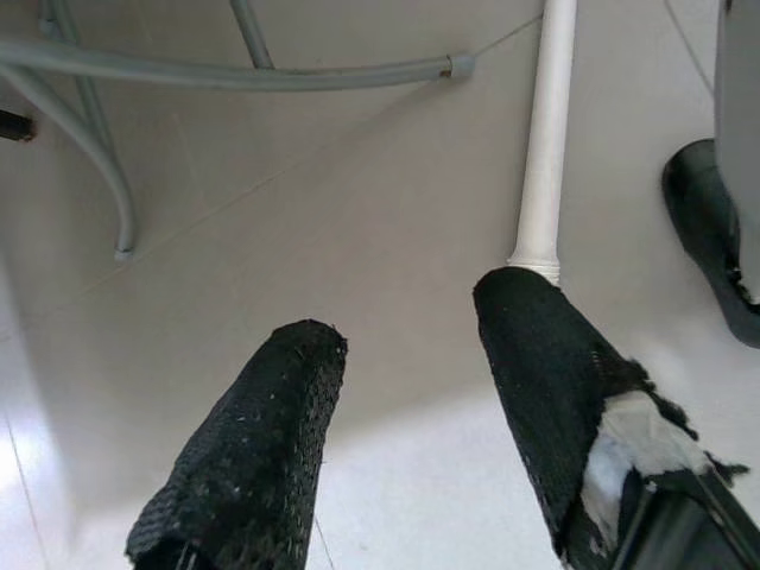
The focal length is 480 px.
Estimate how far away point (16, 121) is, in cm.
82.9
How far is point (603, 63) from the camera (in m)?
0.505
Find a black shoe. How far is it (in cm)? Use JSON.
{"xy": [684, 198], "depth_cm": 45.5}
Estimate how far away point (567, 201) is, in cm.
51.9
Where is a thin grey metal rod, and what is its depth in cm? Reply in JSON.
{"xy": [246, 18], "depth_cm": 51.7}
